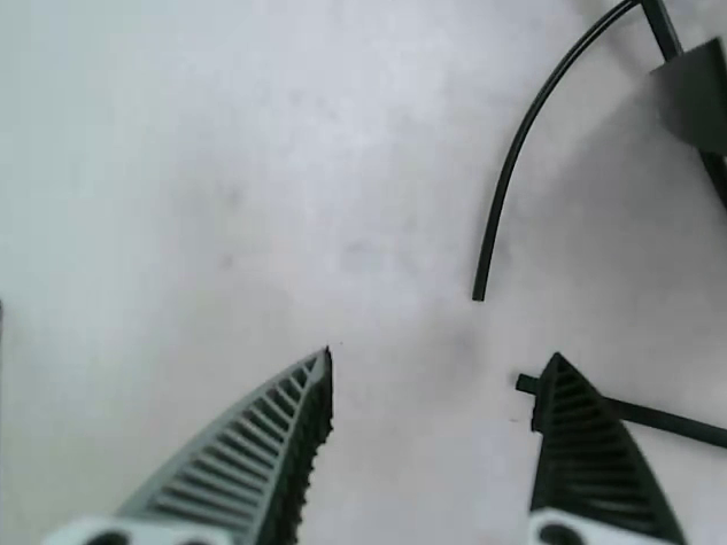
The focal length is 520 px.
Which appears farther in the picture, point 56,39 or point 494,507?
point 56,39

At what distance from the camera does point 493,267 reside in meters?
0.14

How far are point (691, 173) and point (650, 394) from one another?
0.187ft

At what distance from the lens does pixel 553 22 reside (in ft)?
0.49

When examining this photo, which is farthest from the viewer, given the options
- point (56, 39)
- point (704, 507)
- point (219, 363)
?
point (56, 39)

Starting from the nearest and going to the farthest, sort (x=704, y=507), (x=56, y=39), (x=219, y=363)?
(x=704, y=507)
(x=219, y=363)
(x=56, y=39)

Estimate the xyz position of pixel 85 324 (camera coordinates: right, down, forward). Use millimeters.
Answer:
(-89, 17, 166)

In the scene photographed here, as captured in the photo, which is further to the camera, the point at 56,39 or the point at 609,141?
the point at 56,39

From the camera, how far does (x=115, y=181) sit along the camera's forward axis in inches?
6.75

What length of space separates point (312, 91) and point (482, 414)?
0.11 metres

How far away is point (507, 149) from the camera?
14.6 centimetres

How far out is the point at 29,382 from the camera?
16.8cm

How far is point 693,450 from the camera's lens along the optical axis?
0.13 m

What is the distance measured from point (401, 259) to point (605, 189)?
0.186 feet

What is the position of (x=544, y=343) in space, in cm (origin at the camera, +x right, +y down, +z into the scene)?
(4.7, 1.8, 13.8)

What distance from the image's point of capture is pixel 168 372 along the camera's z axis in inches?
6.23

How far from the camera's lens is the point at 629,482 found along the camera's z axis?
0.09 meters

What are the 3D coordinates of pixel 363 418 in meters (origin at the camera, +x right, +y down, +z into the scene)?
(0.000, 0.040, 0.144)

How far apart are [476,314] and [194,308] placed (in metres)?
0.08

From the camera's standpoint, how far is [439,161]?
150mm

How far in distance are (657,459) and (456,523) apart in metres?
0.05

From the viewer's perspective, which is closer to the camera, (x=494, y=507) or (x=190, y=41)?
(x=494, y=507)

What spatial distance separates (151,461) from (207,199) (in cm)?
8.1
